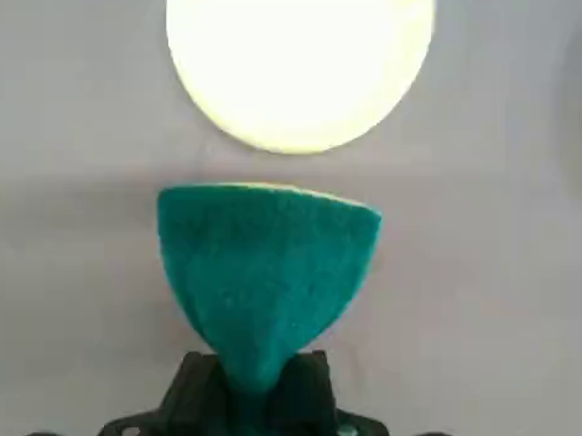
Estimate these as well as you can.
Is it the dish seen at (301, 34) or the sponge seen at (264, 275) that's closer to the camera? -> The sponge is closer to the camera.
Tell which is farther away: the spot at (337, 228) or the spot at (133, 195). -> The spot at (133, 195) is the more distant one.
what is distance between the spot at (337, 228) and the sponge seen at (264, 275)
Report lengths in millimetres. -> Around 23 millimeters.
Find the distance between the spot at (243, 8) and the dish seen at (301, 34). Report lengths in millimetres. -> 33 millimeters or so.
